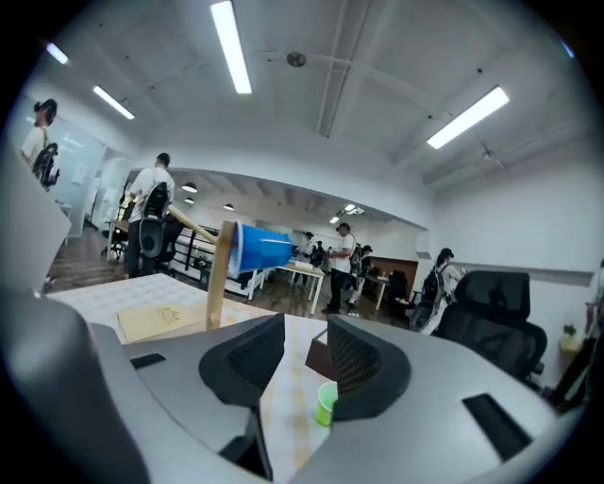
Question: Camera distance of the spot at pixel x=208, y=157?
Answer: It's roughly 253.1 cm from the lens.

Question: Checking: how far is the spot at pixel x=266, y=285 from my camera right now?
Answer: I'd estimate 348.3 cm.

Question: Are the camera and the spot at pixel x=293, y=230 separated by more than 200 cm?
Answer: yes

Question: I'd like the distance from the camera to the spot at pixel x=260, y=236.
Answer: Looks like 17.8 cm.

